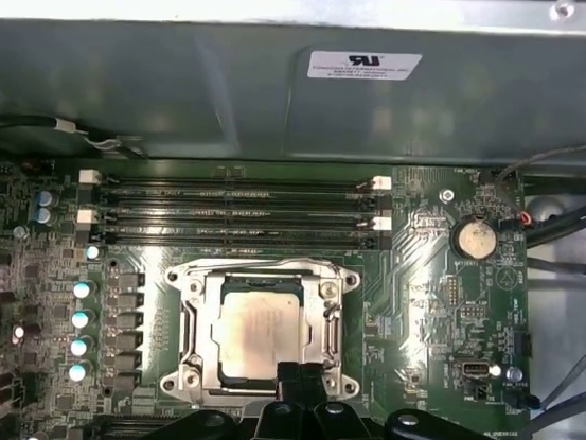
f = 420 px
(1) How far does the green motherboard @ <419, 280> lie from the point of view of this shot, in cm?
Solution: 22.8 centimetres or so.
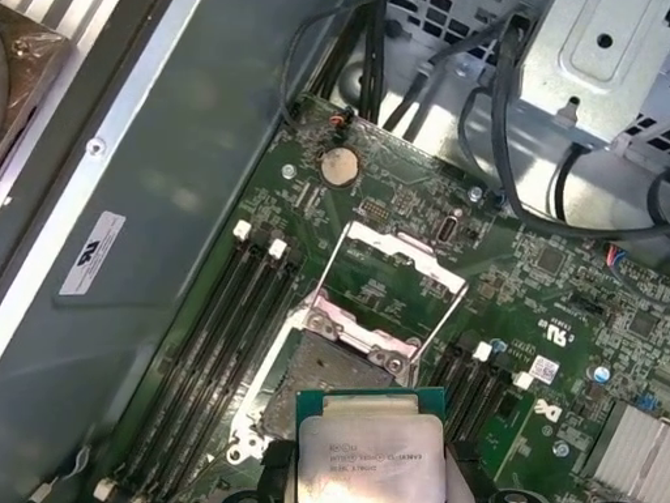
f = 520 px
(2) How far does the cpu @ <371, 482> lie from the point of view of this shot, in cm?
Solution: 15.0 centimetres or so.
